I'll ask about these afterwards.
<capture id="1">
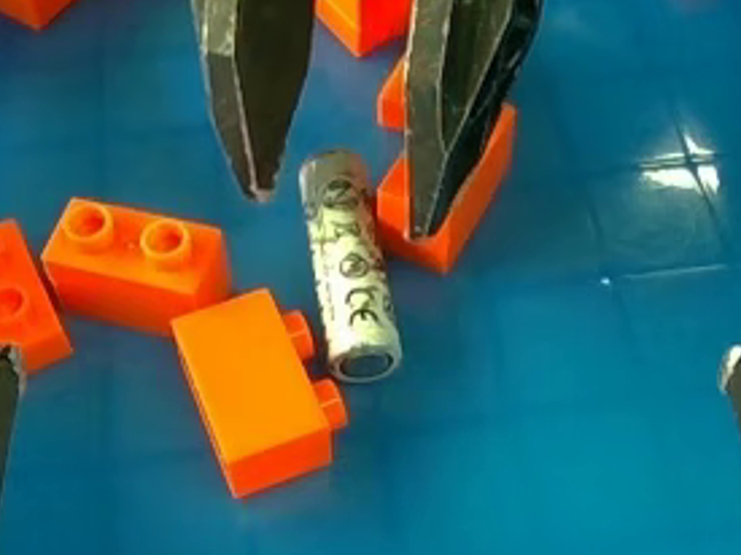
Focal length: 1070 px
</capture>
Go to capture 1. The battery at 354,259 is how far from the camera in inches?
7.8 inches
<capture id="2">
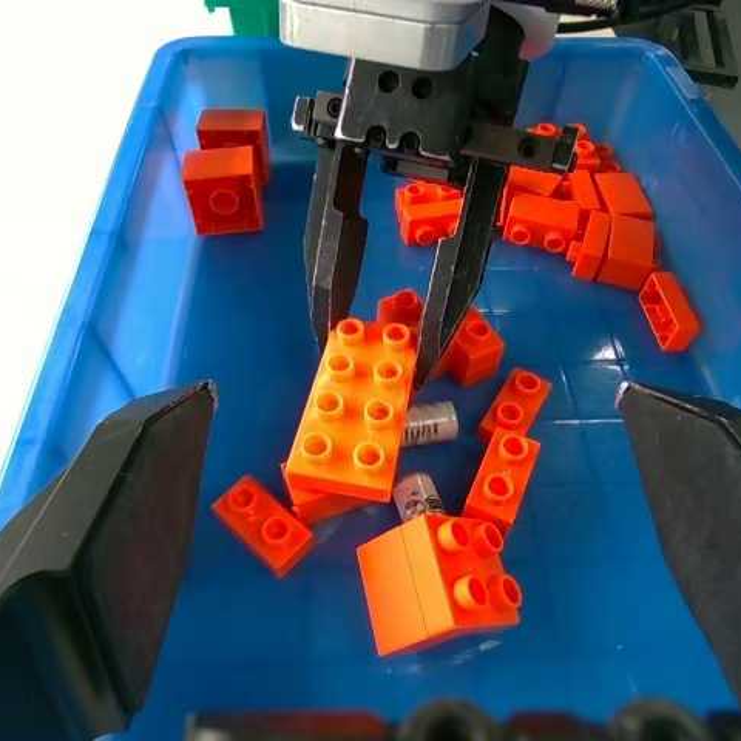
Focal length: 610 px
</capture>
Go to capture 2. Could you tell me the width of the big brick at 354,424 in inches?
1.1 inches
